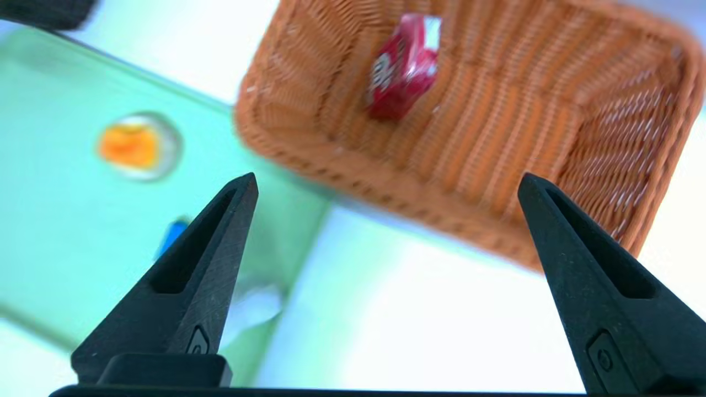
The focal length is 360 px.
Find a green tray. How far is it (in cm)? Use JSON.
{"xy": [86, 218], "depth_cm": 34.8}
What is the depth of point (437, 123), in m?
0.324
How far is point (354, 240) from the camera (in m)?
0.331
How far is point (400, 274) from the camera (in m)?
0.325
